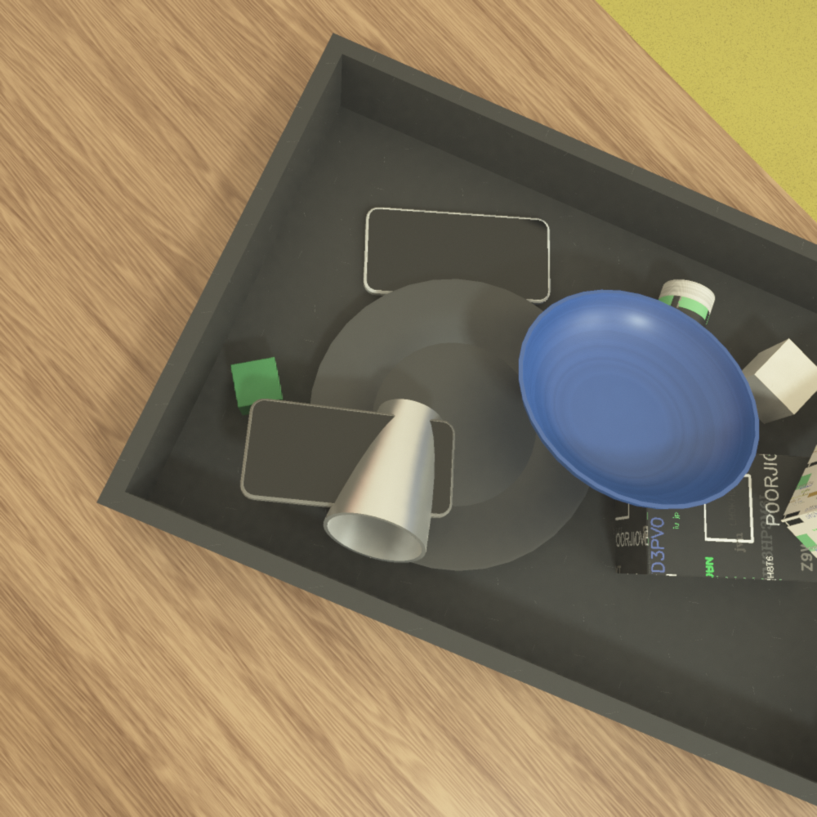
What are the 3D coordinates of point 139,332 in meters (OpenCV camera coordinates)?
(-0.217, -0.062, 0.632)

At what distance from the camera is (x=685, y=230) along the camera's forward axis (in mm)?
655

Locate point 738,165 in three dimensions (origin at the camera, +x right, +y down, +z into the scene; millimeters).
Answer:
(303, -223, 719)

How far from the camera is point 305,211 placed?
66.3cm

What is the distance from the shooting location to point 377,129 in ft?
2.246

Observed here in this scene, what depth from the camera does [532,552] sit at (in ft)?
2.060

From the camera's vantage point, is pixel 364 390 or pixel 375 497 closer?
pixel 375 497

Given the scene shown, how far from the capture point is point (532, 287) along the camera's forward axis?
663mm

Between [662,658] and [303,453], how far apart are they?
0.329 meters

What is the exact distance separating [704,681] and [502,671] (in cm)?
19.4

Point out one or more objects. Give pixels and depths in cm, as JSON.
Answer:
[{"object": "cup", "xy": [390, 489], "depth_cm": 53.7}, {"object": "block", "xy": [256, 382], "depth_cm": 59.7}]

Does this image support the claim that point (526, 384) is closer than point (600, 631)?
Yes

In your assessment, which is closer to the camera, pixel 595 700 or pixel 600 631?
pixel 595 700

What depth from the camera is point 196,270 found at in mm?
647

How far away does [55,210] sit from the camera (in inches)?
25.35

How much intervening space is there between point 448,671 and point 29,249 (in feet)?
1.559

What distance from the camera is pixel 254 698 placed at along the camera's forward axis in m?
0.588

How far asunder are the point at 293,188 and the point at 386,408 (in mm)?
205
